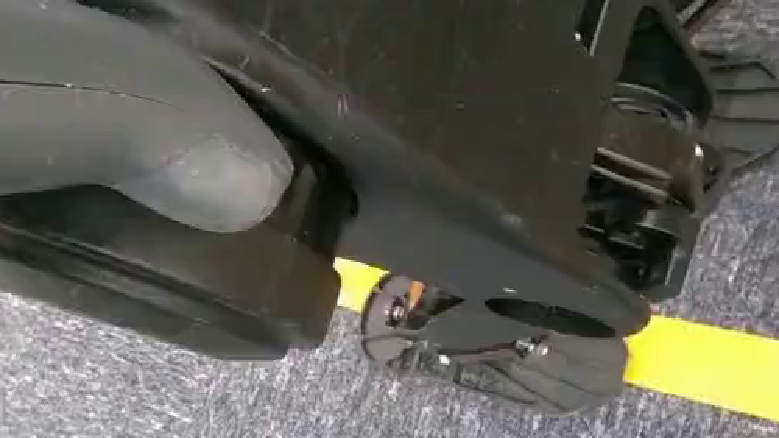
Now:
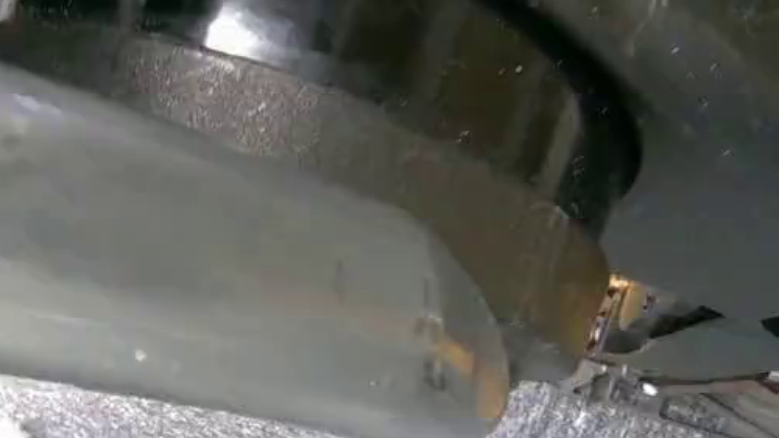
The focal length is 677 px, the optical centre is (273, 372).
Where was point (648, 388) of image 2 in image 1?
[443, 359]
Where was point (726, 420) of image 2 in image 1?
[504, 383]
